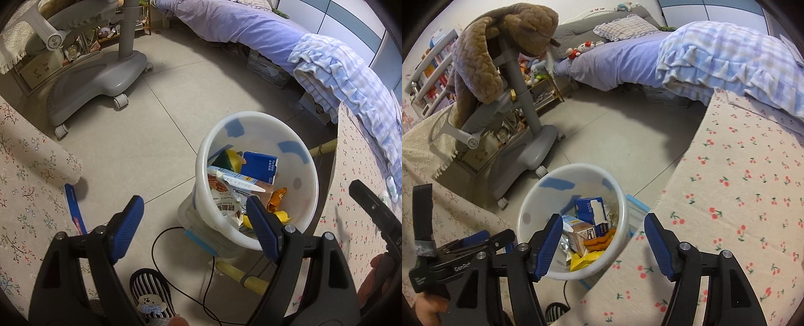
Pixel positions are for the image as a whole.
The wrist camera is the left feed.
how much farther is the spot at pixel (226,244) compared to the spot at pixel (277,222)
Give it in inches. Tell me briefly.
It's 8.3 inches farther away.
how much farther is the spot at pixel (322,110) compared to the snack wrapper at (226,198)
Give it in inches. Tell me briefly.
It's 16.6 inches farther away.
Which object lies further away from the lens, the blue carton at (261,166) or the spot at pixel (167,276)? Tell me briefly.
The spot at pixel (167,276), by depth.
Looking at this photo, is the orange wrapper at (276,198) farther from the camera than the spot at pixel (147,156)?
No
